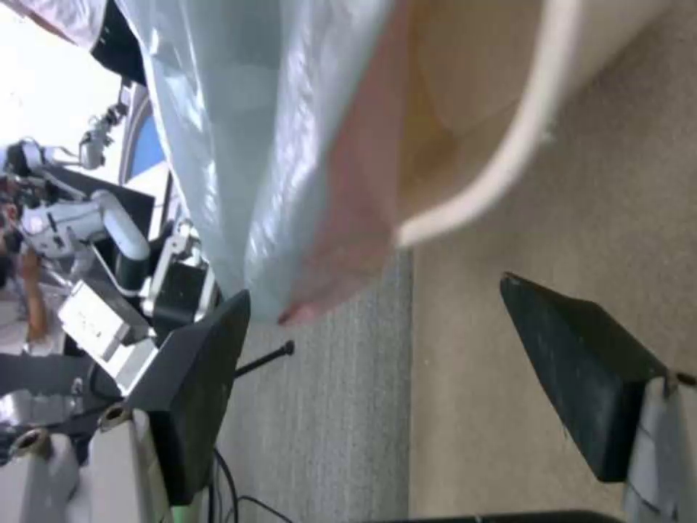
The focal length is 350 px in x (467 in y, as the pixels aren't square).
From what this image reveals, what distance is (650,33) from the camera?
37.6 cm

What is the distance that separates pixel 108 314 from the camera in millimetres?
222

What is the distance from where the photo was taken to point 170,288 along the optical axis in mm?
236

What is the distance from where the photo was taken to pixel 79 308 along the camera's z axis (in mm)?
221

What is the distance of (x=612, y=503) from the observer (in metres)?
0.341

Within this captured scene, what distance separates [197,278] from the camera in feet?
0.803
